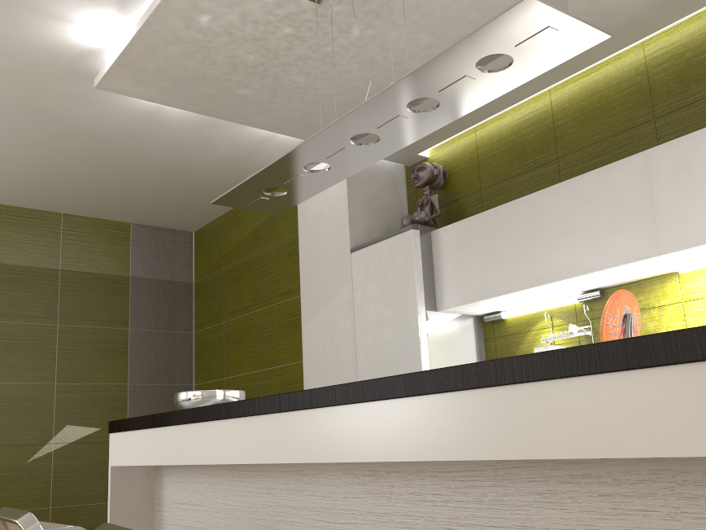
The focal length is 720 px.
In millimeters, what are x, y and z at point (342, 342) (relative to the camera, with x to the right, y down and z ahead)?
(-63, 445, 4140)

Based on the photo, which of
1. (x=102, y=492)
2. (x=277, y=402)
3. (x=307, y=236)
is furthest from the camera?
(x=102, y=492)

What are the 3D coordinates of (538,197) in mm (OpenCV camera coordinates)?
(840, -305, 3285)

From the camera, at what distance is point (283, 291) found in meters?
4.71

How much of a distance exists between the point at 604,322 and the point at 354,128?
105cm

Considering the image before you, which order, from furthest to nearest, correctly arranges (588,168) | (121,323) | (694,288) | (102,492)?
(121,323) > (102,492) > (588,168) > (694,288)

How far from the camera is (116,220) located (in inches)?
219

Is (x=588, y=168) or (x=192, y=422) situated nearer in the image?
(x=192, y=422)

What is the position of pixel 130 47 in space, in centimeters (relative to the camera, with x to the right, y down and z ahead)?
(-94, -92, 307)

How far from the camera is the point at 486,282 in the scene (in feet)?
11.4

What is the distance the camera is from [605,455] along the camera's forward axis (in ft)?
4.01

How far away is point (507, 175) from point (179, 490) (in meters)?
2.29

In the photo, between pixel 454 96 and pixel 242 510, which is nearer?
pixel 454 96

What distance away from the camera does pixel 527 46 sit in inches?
75.8

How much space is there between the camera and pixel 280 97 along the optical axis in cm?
357

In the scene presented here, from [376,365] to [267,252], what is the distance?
143 centimetres

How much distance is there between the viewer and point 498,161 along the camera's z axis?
13.0ft

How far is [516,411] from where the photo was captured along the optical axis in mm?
1384

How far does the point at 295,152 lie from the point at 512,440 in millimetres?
1451

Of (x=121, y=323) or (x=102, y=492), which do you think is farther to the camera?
(x=121, y=323)

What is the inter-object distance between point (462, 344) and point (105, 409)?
282 cm

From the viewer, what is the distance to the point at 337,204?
14.2 feet

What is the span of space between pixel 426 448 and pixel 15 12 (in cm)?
250
